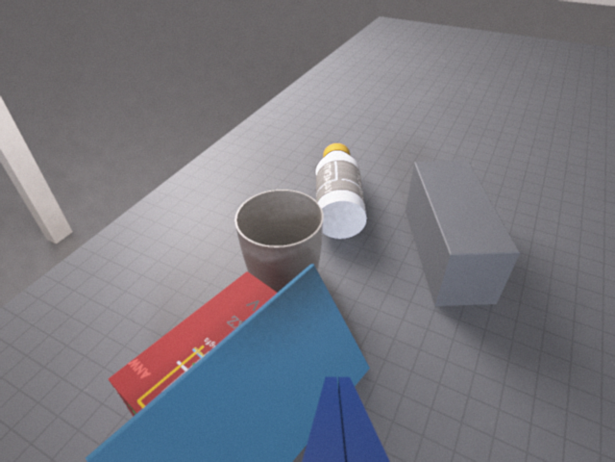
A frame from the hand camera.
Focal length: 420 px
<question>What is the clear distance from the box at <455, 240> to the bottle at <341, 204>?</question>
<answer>Roughly 45 millimeters.</answer>
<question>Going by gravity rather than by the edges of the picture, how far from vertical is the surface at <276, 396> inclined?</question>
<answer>Roughly 36°.</answer>
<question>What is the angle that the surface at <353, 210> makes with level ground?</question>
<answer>Roughly 90°.</answer>
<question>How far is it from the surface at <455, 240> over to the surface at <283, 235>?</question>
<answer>Roughly 144 millimeters.</answer>
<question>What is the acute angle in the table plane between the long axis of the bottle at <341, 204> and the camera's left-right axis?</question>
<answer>Roughly 89°.</answer>
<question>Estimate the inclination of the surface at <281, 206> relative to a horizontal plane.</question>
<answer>Roughly 88°.</answer>
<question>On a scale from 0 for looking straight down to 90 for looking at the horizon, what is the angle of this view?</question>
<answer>Roughly 47°.</answer>
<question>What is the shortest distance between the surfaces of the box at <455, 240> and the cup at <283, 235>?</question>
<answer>Roughly 89 millimeters.</answer>
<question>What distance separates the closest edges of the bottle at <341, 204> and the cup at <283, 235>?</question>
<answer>Roughly 27 millimeters.</answer>
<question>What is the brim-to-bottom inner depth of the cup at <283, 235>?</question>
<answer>Roughly 65 millimeters.</answer>
